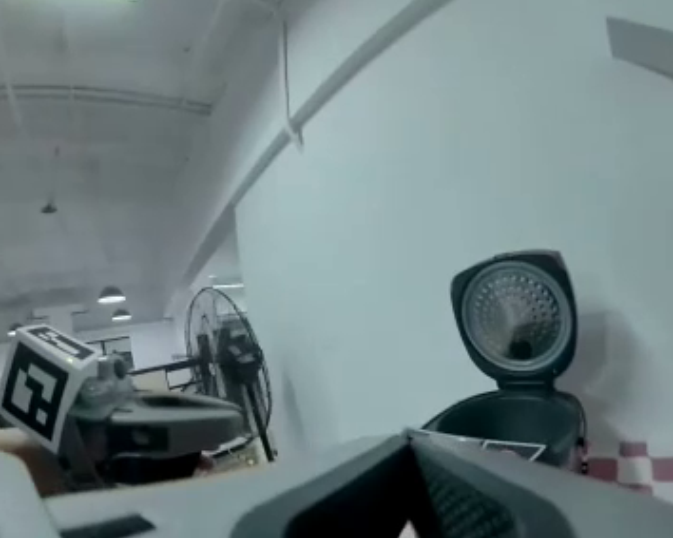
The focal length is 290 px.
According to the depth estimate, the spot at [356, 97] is 1.08 m from the camera.
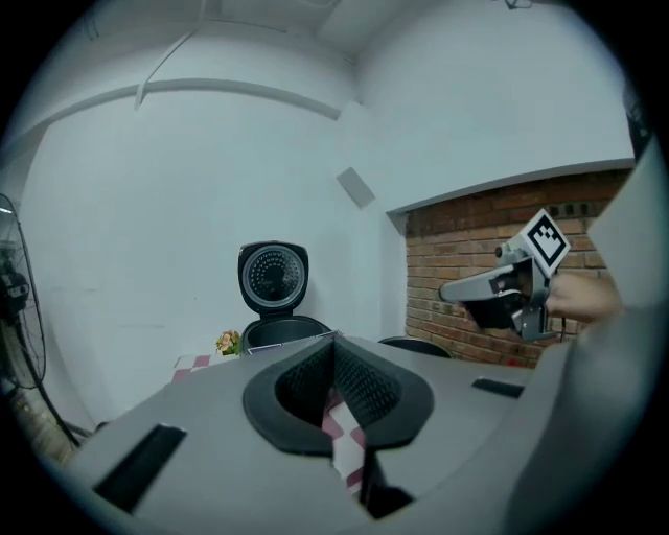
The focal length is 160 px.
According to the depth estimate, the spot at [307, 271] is 0.62 m from the camera.
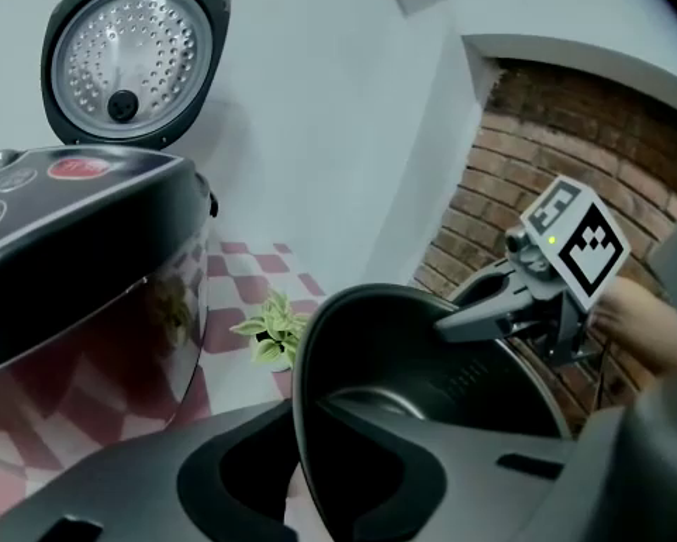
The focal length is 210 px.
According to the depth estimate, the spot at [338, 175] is 0.55 m from the camera.
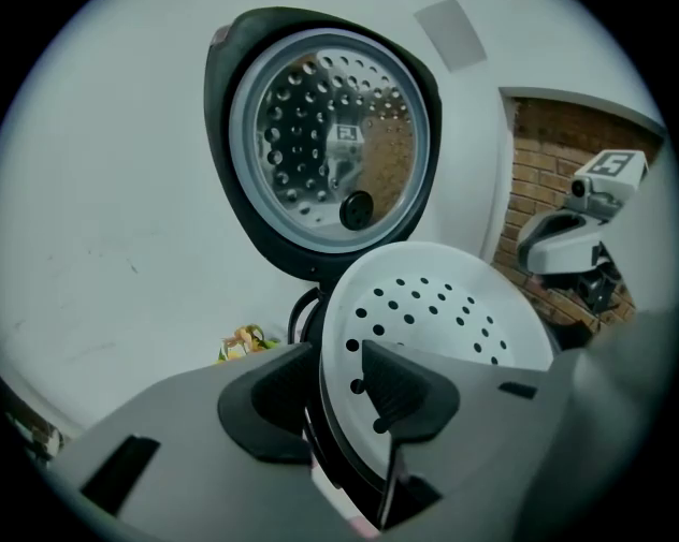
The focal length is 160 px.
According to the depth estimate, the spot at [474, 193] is 0.41 m from the camera.
